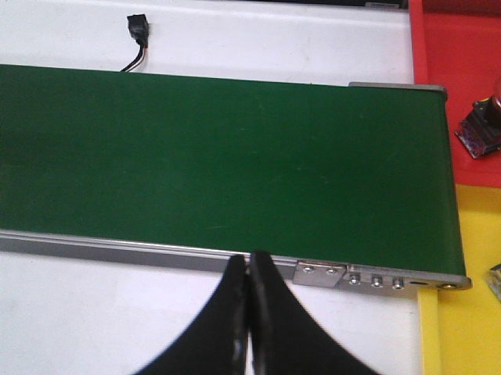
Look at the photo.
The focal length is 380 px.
The horizontal and vertical correction to target the yellow strip at (x=427, y=296) is thirteen centimetres to the right and eleven centimetres down.
The lateral move that lines the hand up with the red tray at (x=456, y=33) is twenty-two centimetres to the right.
Looking down the gripper's axis, the fingertips are behind the yellow strip at (x=427, y=296) by fourteen centimetres.
The forward distance from the fingertips along the approach axis to the red tray at (x=456, y=33) is thirty-six centimetres.
